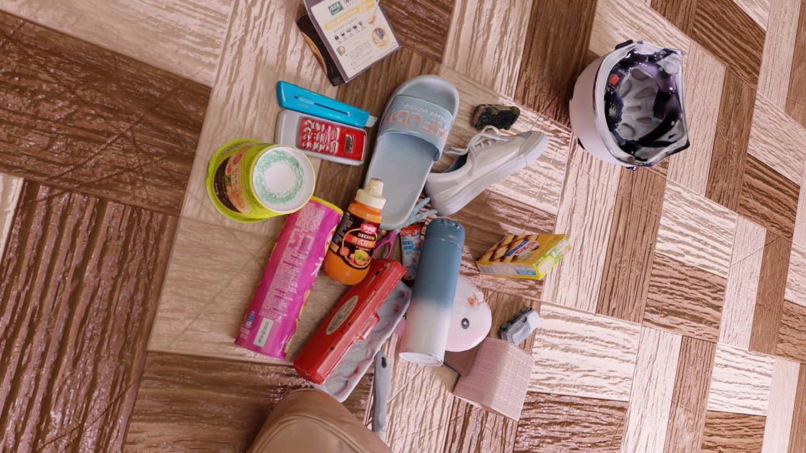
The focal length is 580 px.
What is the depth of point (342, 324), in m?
0.77
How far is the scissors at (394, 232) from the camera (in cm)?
87.0
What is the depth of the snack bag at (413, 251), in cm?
89.5
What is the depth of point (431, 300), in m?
0.81
